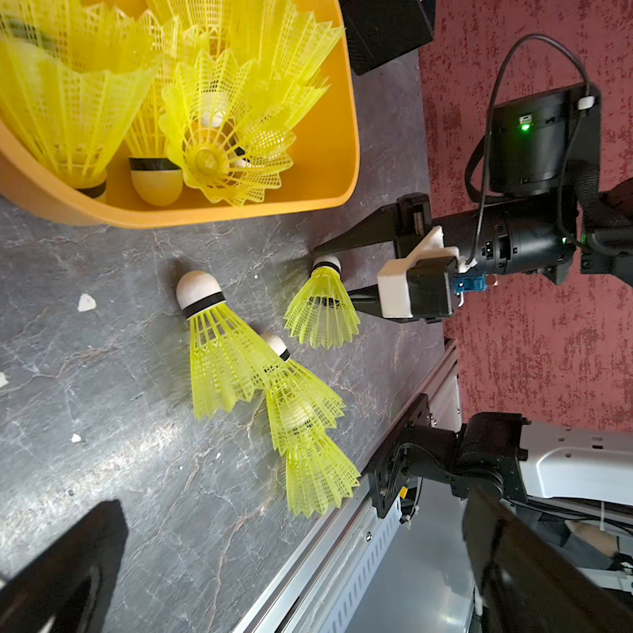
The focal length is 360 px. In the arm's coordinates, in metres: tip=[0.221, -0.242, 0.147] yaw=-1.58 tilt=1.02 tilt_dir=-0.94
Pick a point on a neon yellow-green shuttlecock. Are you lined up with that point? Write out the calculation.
Neon yellow-green shuttlecock: pixel (228, 137)
Spot straight below the gripper: (77, 433)
Error right in the image ≈ 0.073 m
Error up in the image ≈ 0.166 m
Image right, in the arm's axes = (cos(yaw), sin(yaw)) = (cos(-1.58), sin(-1.58)) = (-0.009, -1.000)
Image up, in the arm's axes = (-sin(yaw), cos(yaw)) = (1.000, -0.009)
Move = error right × image right + error up × image up = 0.073 × (-0.009, -1.000) + 0.166 × (1.000, -0.009) = (0.165, -0.074) m
Target = tip + move = (0.221, -0.242) + (0.165, -0.074) = (0.386, -0.316) m
Length of the move = √(0.165² + (-0.074)²) = 0.181 m
Lined up (within 0.02 m)? 0.181 ≥ 0.02, so no
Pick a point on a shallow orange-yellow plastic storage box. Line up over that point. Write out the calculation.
Shallow orange-yellow plastic storage box: pixel (319, 181)
Spot straight below the gripper: (77, 433)
Error right in the image ≈ 0.160 m
Error up in the image ≈ 0.163 m
Image right, in the arm's axes = (cos(yaw), sin(yaw)) = (cos(-1.58), sin(-1.58)) = (-0.009, -1.000)
Image up, in the arm's axes = (-sin(yaw), cos(yaw)) = (1.000, -0.009)
Move = error right × image right + error up × image up = 0.160 × (-0.009, -1.000) + 0.163 × (1.000, -0.009) = (0.162, -0.161) m
Target = tip + move = (0.221, -0.242) + (0.162, -0.161) = (0.383, -0.403) m
Length of the move = √(0.162² + (-0.161)²) = 0.228 m
Already lined up (within 0.02 m)? 0.228 ≥ 0.02, so no
